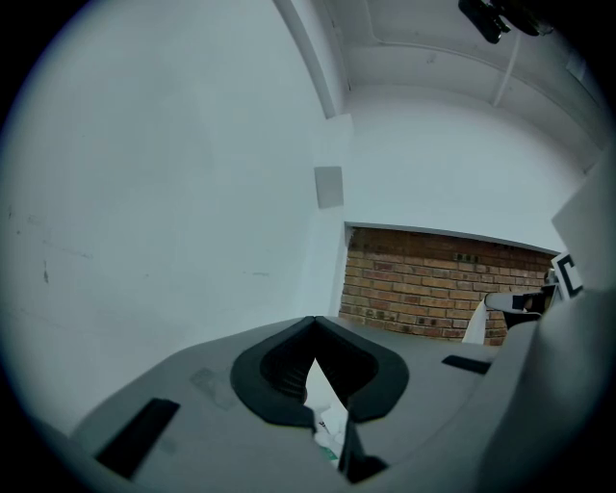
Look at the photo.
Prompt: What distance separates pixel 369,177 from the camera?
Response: ~75.9 centimetres

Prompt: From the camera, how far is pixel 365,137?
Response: ~81.6 centimetres

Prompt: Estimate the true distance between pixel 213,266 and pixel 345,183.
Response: ~70.1 centimetres

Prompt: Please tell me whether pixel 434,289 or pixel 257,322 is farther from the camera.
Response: pixel 434,289

